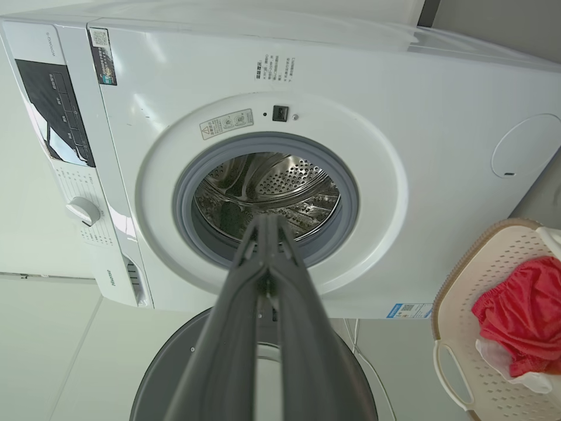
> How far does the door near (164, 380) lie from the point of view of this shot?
Roughly 55.3 centimetres.
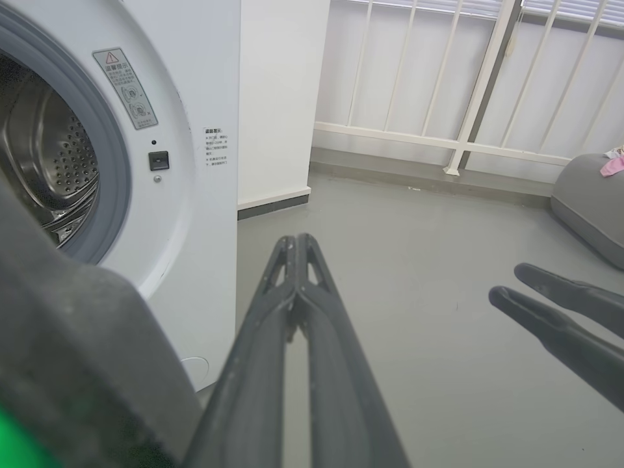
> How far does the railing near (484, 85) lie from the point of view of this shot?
Roughly 155.5 centimetres.
